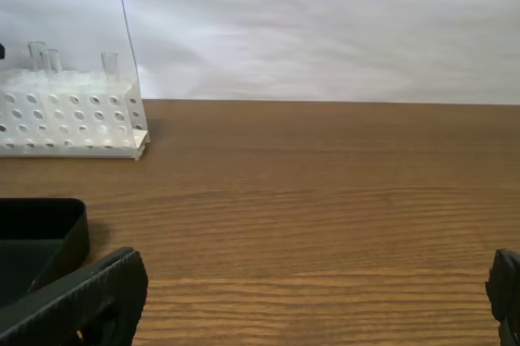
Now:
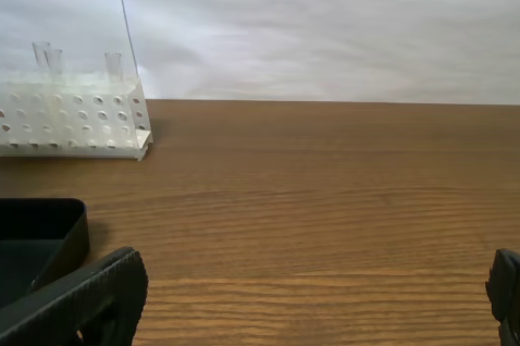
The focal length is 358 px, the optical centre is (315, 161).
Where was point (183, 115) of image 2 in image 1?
[182, 115]
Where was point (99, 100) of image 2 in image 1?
[96, 100]
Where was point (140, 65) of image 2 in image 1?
[140, 65]
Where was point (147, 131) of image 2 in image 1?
[144, 130]
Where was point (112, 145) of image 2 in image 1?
[109, 145]
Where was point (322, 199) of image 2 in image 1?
[322, 199]
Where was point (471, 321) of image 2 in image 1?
[471, 321]
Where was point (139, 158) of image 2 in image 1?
[136, 158]
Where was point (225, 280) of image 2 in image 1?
[225, 280]
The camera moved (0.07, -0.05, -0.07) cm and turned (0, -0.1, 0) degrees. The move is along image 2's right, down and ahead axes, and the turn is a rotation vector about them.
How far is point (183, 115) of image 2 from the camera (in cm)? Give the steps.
Match in image 1: (182, 115)
Lens distortion: small
Corrected for the turn = (182, 115) rotated by (0, 0.1, 0) degrees = (183, 115)
Disparity in x = 183 − 183 = 0 px, too small to triangulate
Depth ≈ 55.8 cm
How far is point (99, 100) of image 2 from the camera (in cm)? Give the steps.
Match in image 1: (96, 100)
Lens distortion: small
Corrected for the turn = (96, 100) rotated by (0, 0.1, 0) degrees = (97, 100)
Disparity in x = 97 − 99 = -2 px, too small to triangulate
Depth ≈ 40.7 cm
